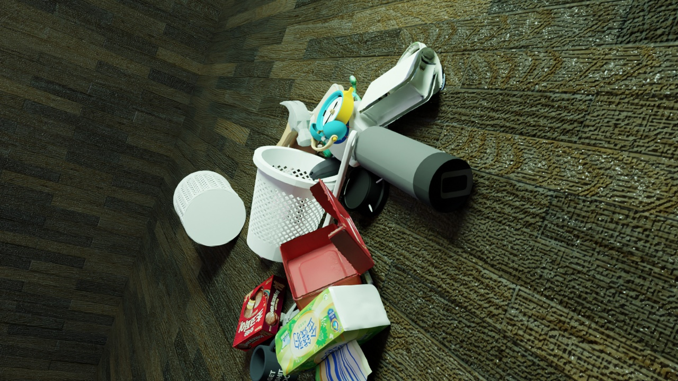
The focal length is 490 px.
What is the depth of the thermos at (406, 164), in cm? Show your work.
Edges: (355, 145), (470, 194)
True size across the view ≈ 20.5 cm
Apparent size = √((470 − 355)² + (194 − 145)²) = 125 px
Distance = focal length × true size / apparent size = 490 × 20.5 / 125 = 80.4 cm
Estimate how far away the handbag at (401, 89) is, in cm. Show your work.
Edges: (365, 121), (436, 53)
True size across the view ≈ 18.1 cm
Apparent size = √((436 − 365)² + (121 − 53)²) = 98 px
Distance = focal length × true size / apparent size = 490 × 18.1 / 98 = 90.5 cm
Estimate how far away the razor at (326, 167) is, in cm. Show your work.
Edges: (309, 173), (340, 165)
True size across the view ≈ 6.5 cm
Apparent size = √((340 − 309)² + (173 − 165)²) = 32 px
Distance = focal length × true size / apparent size = 490 × 6.5 / 32 = 99.5 cm
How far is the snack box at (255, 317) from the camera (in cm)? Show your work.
Edges: (271, 275), (253, 347)
True size across the view ≈ 17.4 cm
Apparent size = √((271 − 253)² + (347 − 275)²) = 74 px
Distance = focal length × true size / apparent size = 490 × 17.4 / 74 = 115.2 cm
